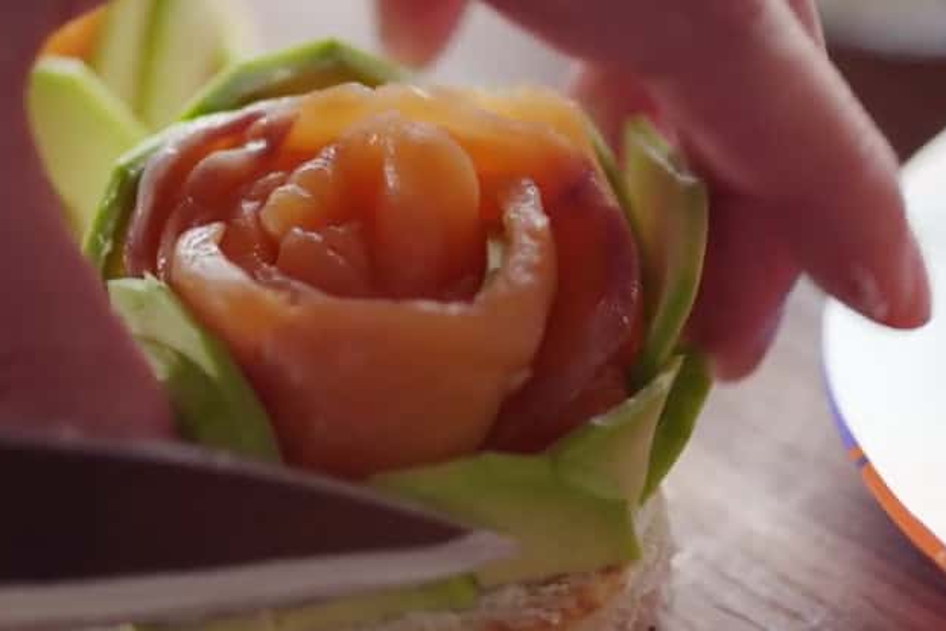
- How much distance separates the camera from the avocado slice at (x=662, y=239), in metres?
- 0.268 m.
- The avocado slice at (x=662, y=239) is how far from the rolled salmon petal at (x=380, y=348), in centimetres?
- 4.3 cm.
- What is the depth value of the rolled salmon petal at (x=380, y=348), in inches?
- 9.6 in.
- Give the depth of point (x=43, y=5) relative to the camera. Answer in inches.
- 8.8 in.
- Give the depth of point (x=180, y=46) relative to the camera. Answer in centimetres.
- 36.4 cm.
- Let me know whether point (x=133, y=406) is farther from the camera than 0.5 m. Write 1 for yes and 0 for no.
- 0
